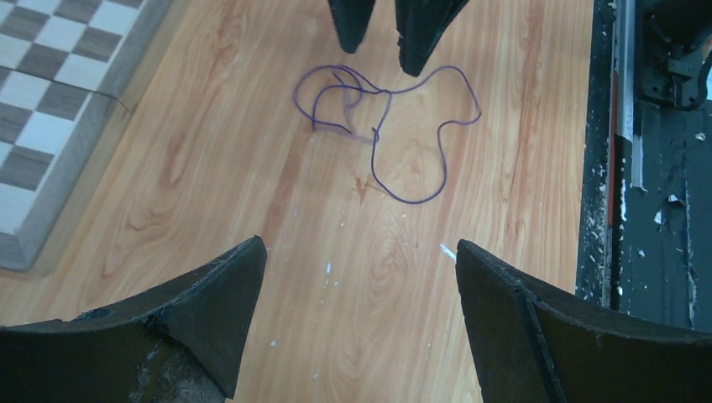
Between point <358, 329> and point <507, 32>, the more distant from the lens is point <507, 32>.
As far as I can tell, point <624, 103> is 378 millimeters from the camera.
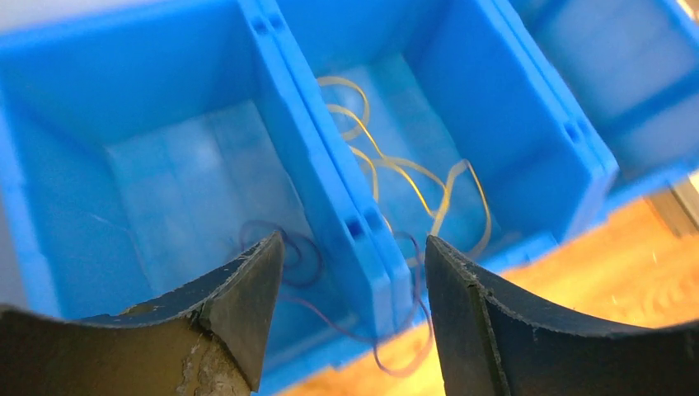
As far as I can tell, point <467, 57> is 273 millimeters from the camera.
